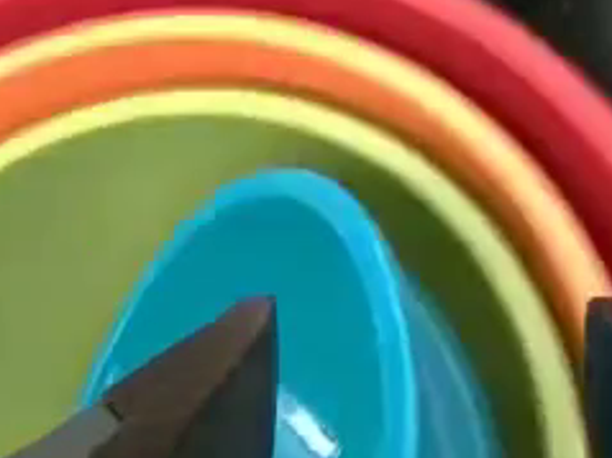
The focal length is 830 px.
The depth of pixel (559,385) is 16.9 centimeters.
Taking depth into account, pixel (190,436) and pixel (244,367) are 1.7 centimeters apart.
From the lens, pixel (569,372) is about 17.1 centimeters away.
